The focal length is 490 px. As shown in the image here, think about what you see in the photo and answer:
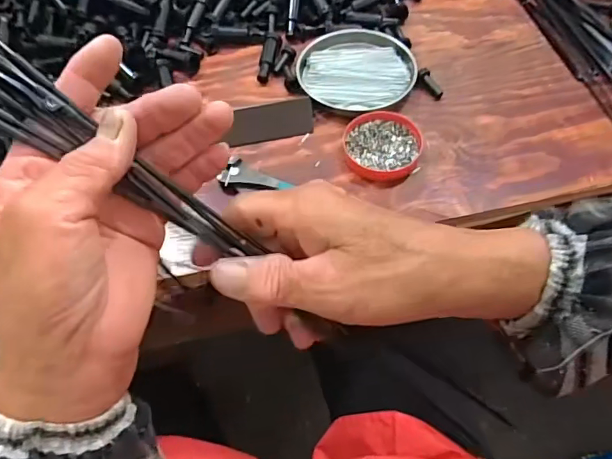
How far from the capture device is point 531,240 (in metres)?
0.223

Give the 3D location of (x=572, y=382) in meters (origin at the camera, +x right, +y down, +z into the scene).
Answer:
(0.130, 0.075, 0.238)

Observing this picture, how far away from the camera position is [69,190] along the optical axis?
192mm

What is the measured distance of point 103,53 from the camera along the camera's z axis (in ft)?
0.748

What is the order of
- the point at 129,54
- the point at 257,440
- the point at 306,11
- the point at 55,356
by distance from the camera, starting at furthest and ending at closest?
1. the point at 257,440
2. the point at 306,11
3. the point at 129,54
4. the point at 55,356

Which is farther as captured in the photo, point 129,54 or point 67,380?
point 129,54

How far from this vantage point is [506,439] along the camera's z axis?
1.098 m

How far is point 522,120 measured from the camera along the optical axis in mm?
540

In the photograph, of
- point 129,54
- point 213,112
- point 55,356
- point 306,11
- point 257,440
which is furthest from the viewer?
point 257,440

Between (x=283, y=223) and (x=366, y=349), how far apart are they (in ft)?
1.285

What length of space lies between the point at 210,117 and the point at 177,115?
15 mm

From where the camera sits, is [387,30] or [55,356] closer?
[55,356]

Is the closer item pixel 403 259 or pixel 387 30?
pixel 403 259

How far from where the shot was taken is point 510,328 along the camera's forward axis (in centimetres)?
24.2

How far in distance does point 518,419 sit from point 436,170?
2.855 feet

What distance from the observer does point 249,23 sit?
0.628 metres

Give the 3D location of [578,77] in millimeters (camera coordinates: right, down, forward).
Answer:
(323, -180, 578)

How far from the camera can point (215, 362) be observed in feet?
2.592

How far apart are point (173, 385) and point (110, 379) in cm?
61.5

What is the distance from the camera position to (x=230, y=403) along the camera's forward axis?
0.787 metres

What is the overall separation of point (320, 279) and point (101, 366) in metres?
0.100

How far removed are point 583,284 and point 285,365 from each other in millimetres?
615

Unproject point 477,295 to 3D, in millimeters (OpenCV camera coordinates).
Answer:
(75, 29, 214)
